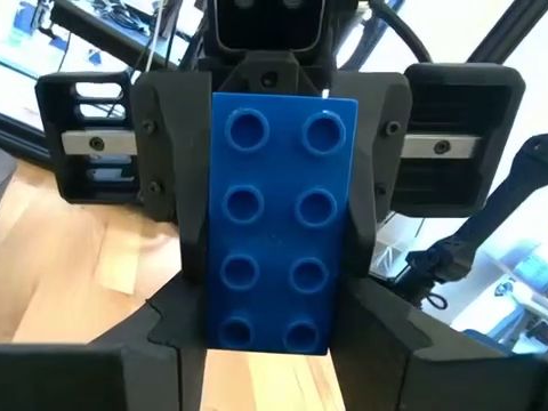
The distance from the camera to the blue block at [282, 136] is 86 mm.
To grasp the blue block at [282, 136], the gripper must open about 33 mm.
The real-world length of the blue block at [282, 136] comes to approximately 62 mm.
